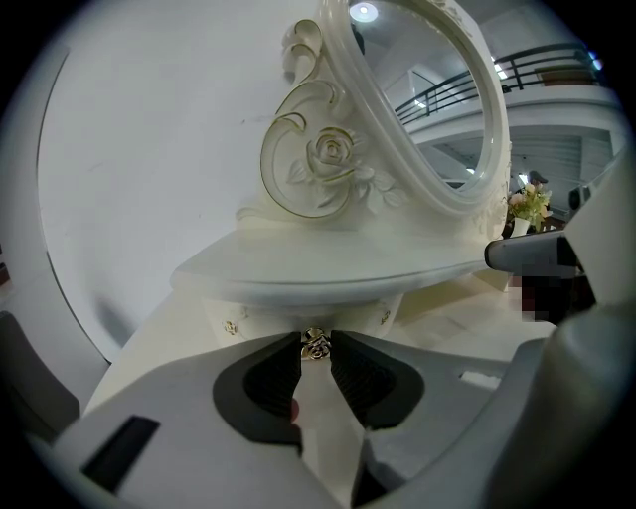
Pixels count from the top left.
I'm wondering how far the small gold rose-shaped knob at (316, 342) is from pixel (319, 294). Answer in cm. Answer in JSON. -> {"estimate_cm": 4.1}
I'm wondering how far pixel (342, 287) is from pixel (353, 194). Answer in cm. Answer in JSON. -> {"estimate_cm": 14.7}
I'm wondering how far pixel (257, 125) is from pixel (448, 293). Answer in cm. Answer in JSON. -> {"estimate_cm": 41.4}
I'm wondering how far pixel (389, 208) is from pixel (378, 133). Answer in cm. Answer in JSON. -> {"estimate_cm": 10.5}
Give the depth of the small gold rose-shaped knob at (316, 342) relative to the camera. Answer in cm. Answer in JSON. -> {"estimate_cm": 9.8}
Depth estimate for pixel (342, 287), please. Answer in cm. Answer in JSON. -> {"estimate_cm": 8.6}
